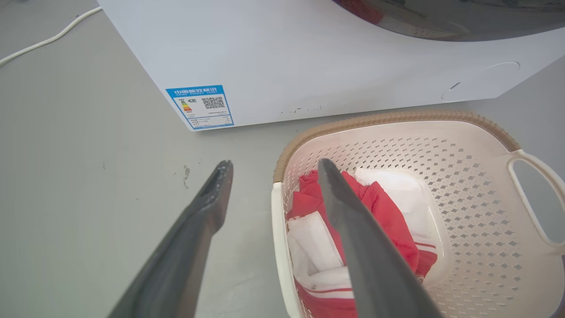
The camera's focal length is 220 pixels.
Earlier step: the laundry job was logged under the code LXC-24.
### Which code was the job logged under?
LXC-24

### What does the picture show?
Two dark gripper fingers reach over a pale plastic basket holding red and white fabric, next to a white appliance on a grey floor.

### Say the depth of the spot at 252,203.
Approximately 36.1 cm

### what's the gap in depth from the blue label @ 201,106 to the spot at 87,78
Approximately 16.6 cm

